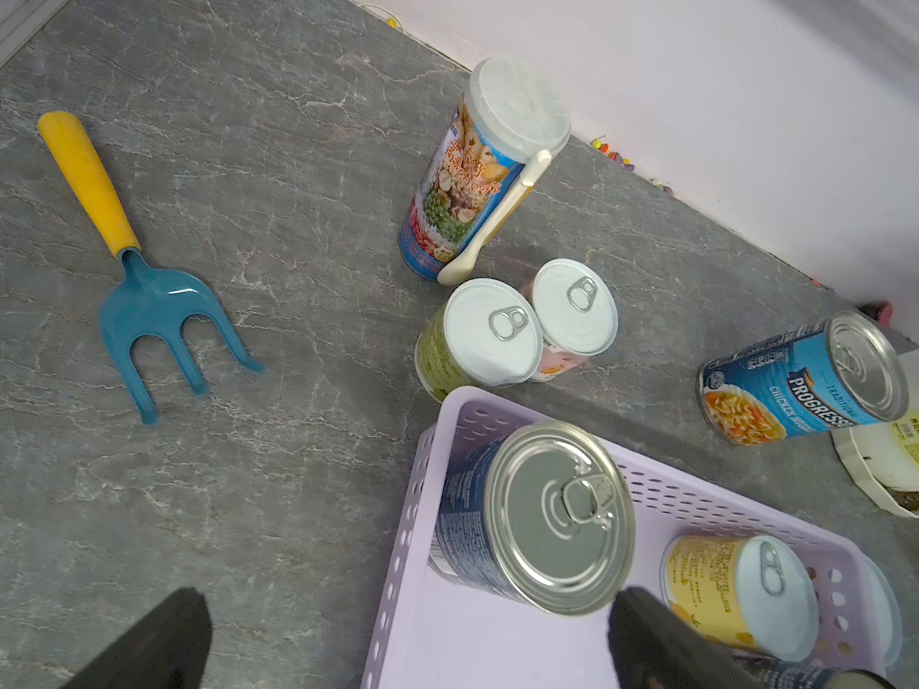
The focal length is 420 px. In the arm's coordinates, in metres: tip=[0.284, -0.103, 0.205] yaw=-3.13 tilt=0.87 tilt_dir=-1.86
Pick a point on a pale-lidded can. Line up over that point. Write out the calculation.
Pale-lidded can: at (532, 539)
Where the gripper would land: (300, 561)
Gap right in the picture ≈ 0.091 m
Gap up in the picture ≈ 0.013 m
Picture right, in the arm's axes = (cos(yaw), sin(yaw)) = (cos(-3.13), sin(-3.13)) = (-1.000, -0.012)
Picture up, in the arm's axes = (-sin(yaw), cos(yaw)) = (0.012, -1.000)
Move = gap right × picture right + gap up × picture up = 0.091 × (-1.000, -0.012) + 0.013 × (0.012, -1.000) = (-0.091, -0.014) m
New position = tip + move = (0.284, -0.103) + (-0.091, -0.014) = (0.193, -0.117) m
Length of the move = √((-0.091)² + (-0.014)²) = 0.092 m
Lined up before the move (within 0.02 m)? 0.092 ≥ 0.02, so no
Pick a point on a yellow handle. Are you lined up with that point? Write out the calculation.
Yellow handle: at (64, 134)
Where the gripper would land: (300, 561)
Gap right in the picture ≈ -0.176 m
Gap up in the picture ≈ 0.248 m
Picture right, in the arm's axes = (cos(yaw), sin(yaw)) = (cos(-3.13), sin(-3.13)) = (-1.000, -0.012)
Picture up, in the arm's axes = (-sin(yaw), cos(yaw)) = (0.012, -1.000)
Move = gap right × picture right + gap up × picture up = -0.176 × (-1.000, -0.012) + 0.248 × (0.012, -1.000) = (0.179, -0.246) m
New position = tip + move = (0.284, -0.103) + (0.179, -0.246) = (0.463, -0.349) m
Length of the move = √(0.179² + (-0.246)²) = 0.304 m
Lined up (within 0.02 m)? 0.304 ≥ 0.02, so no
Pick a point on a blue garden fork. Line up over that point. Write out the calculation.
Blue garden fork: at (156, 299)
Where the gripper would land: (300, 561)
Gap right in the picture ≈ -0.106 m
Gap up in the picture ≈ 0.151 m
Picture right, in the arm's axes = (cos(yaw), sin(yaw)) = (cos(-3.13), sin(-3.13)) = (-1.000, -0.012)
Picture up, in the arm's axes = (-sin(yaw), cos(yaw)) = (0.012, -1.000)
Move = gap right × picture right + gap up × picture up = -0.106 × (-1.000, -0.012) + 0.151 × (0.012, -1.000) = (0.108, -0.150) m
New position = tip + move = (0.284, -0.103) + (0.108, -0.150) = (0.392, -0.253) m
Length of the move = √(0.108² + (-0.150)²) = 0.185 m
Lined up before the move (within 0.02 m)? 0.185 ≥ 0.02, so no
